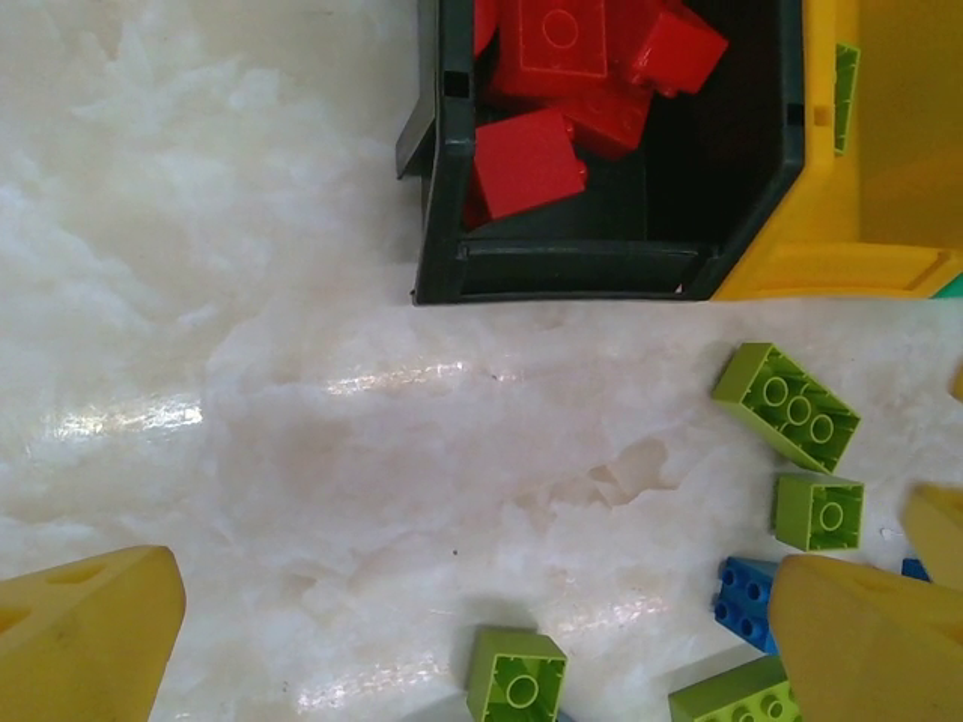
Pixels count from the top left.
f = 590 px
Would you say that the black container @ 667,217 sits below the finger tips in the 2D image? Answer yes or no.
no
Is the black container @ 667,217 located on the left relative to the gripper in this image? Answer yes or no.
no
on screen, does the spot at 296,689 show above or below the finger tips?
below
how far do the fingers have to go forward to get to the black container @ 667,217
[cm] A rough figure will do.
around 18 cm
